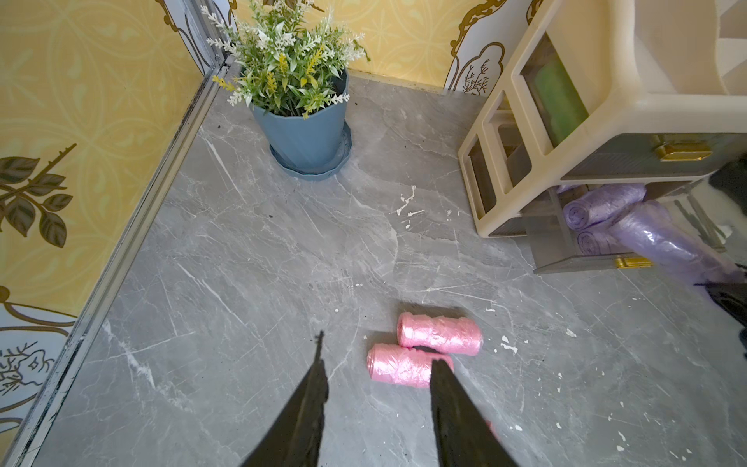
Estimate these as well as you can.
Question: If the gripper and the pink roll at 447,334 were listed in the camera's left-to-right order, would the pink roll at 447,334 come first?
Answer: no

Question: With y growing downward, would a filter keeping objects whose y is smaller than the y of the pink roll at 447,334 keep the potted plant at 291,80?
Answer: yes

Question: Looking at a see-through print of this image from behind, is the potted plant at 291,80 to the left or right of the pink roll at 447,334?
Answer: right

